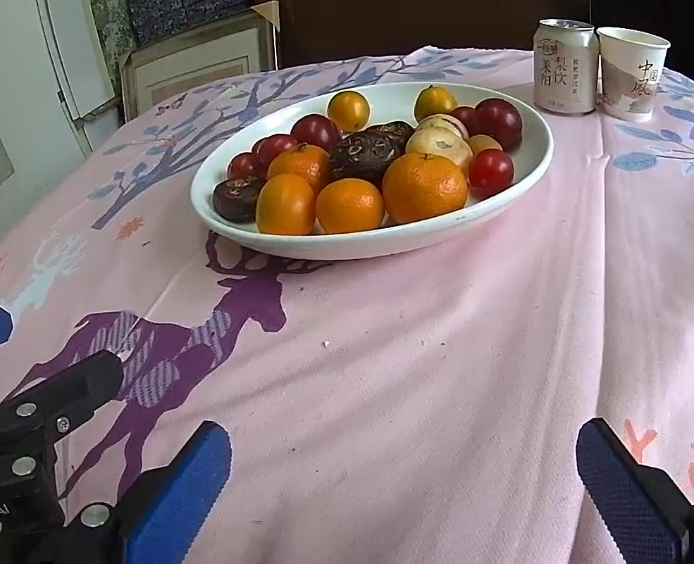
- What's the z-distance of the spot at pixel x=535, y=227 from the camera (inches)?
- roughly 9 in
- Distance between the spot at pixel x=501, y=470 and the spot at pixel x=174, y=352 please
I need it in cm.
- roughly 18 cm
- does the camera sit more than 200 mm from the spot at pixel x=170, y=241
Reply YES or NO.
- YES
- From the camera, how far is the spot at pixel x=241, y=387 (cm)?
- roughly 20 cm
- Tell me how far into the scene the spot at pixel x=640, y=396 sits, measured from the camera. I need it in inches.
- roughly 6 in
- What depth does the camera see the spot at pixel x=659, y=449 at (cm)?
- roughly 12 cm
